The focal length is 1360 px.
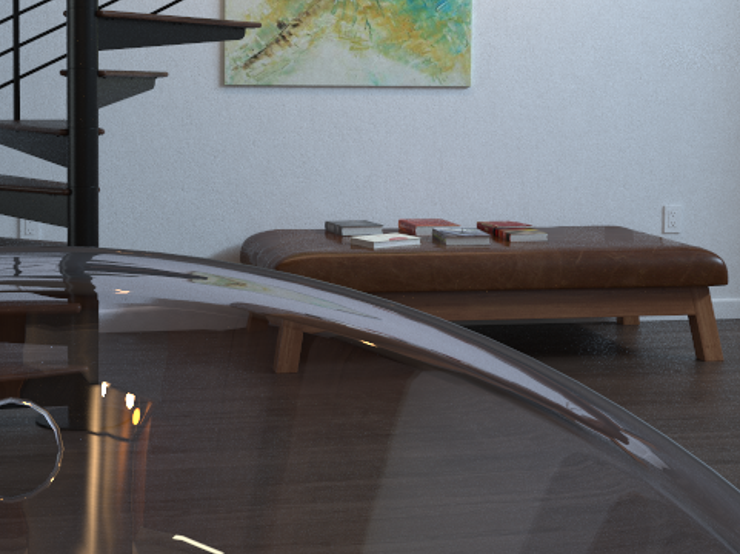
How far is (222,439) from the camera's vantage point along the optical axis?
555mm

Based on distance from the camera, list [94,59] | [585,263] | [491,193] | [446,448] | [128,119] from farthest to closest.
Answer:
[491,193] → [128,119] → [585,263] → [94,59] → [446,448]

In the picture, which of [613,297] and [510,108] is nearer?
[613,297]

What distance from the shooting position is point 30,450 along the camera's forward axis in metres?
4.00

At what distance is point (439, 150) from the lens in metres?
6.02

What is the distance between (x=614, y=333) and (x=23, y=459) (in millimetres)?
2953

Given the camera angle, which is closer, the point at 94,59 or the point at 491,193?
the point at 94,59

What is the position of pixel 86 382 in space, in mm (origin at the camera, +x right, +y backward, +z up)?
(-115, -553, -43)

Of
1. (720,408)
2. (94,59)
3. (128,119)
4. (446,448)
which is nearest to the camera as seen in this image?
(446,448)

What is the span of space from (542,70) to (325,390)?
5.66m

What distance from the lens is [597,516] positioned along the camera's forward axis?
507 millimetres

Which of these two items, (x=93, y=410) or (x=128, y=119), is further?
(x=128, y=119)

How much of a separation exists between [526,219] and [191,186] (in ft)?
4.97

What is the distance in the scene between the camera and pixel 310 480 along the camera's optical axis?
55cm

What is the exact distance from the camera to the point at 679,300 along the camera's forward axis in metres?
5.43

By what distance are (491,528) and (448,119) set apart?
5.55 metres

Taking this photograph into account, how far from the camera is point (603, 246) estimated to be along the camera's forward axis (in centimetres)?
536

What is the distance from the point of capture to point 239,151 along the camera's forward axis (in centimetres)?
583

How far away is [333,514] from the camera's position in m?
0.55

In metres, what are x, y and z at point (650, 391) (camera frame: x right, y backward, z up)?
(0.98, -4.91, -0.40)

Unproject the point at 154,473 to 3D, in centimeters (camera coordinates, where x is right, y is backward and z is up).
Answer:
(-9, -55, -8)

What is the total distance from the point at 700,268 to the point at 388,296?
1.23 metres

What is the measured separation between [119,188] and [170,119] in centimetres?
36
